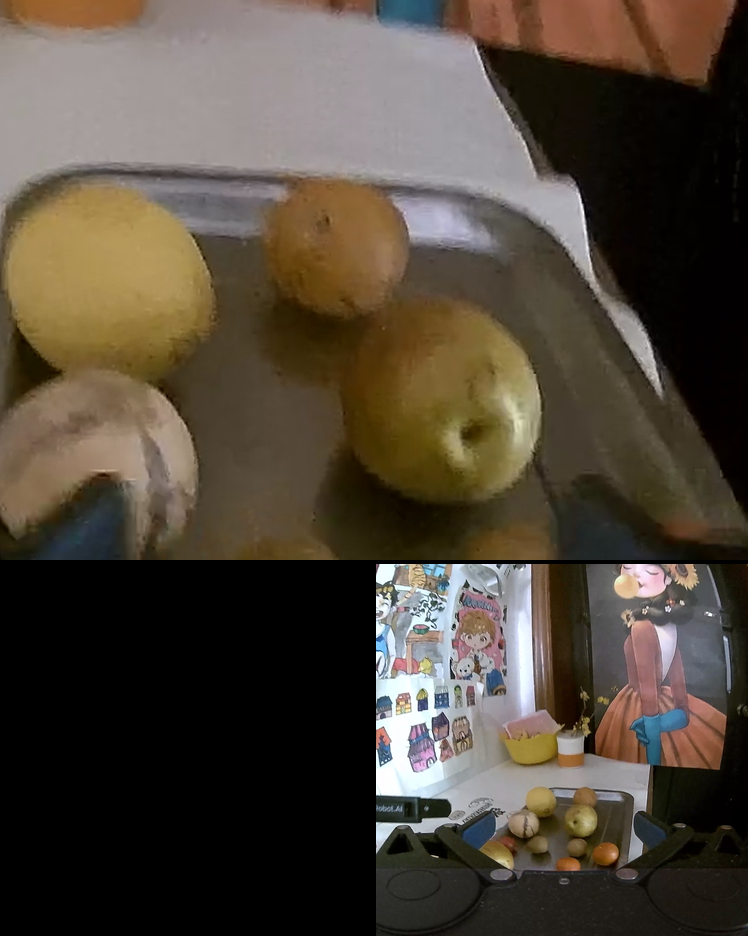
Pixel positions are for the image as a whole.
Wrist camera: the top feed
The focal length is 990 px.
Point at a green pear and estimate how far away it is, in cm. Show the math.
Location: (441, 400)
Edges: (437, 505), (445, 299)
Apparent span = √((445 - 437)² + (505 - 299)²) = 206 px
True span ≈ 5.3 cm
Depth = focal length × true span / apparent span = 990 × 5.3 / 206 = 25.5 cm
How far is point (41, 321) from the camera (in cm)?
25.9
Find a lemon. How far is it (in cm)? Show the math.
Location: (109, 283)
Edges: (4, 268), (214, 290)
Apparent span = √((214 - 4)² + (290 - 268)²) = 211 px
True span ≈ 5.9 cm
Depth = focal length × true span / apparent span = 990 × 5.9 / 211 = 27.7 cm
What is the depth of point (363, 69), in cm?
53.7
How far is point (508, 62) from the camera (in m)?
0.925
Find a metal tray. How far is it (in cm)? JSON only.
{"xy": [599, 418], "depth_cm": 30.4}
